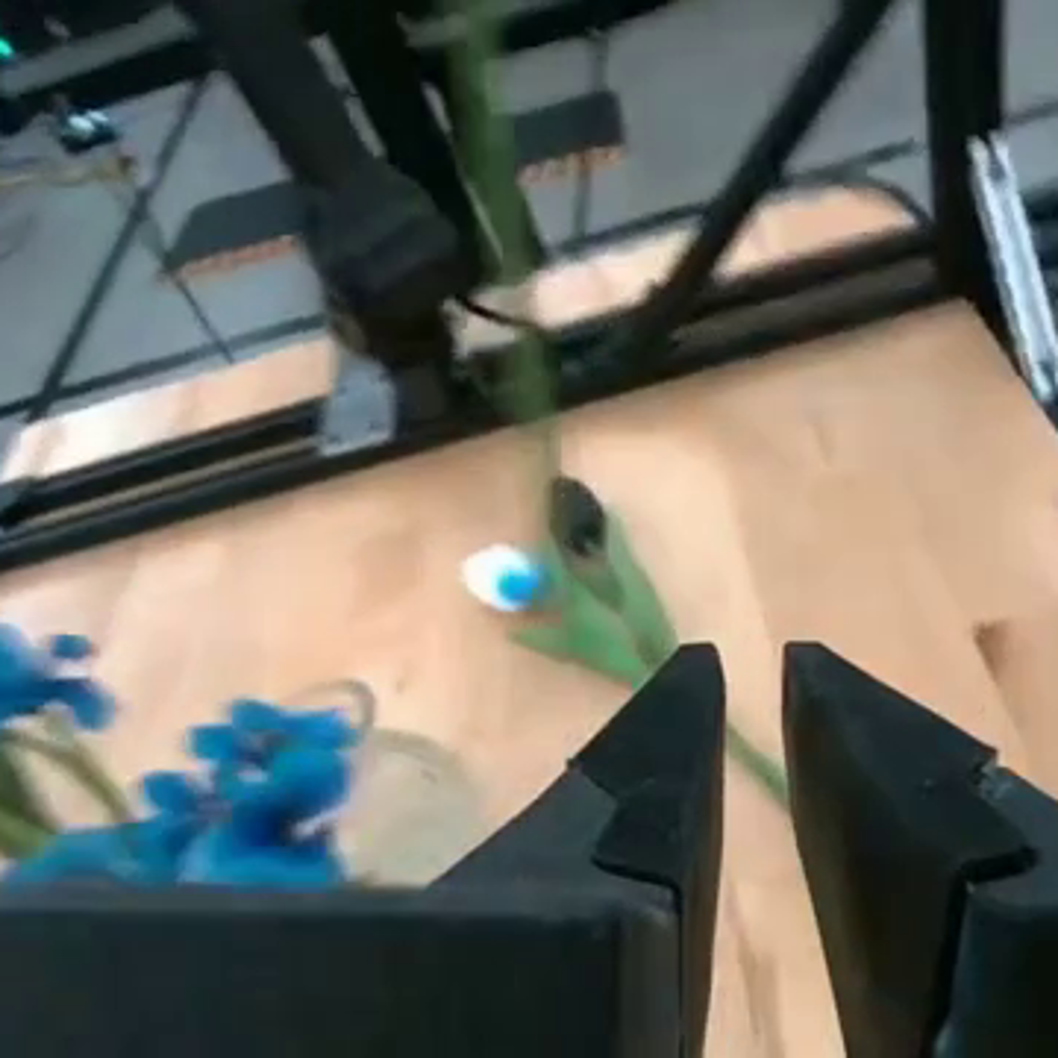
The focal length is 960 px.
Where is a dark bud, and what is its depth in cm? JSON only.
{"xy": [580, 524], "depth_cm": 53.1}
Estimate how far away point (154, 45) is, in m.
1.018
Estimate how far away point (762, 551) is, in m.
0.524
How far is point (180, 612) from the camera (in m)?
0.603
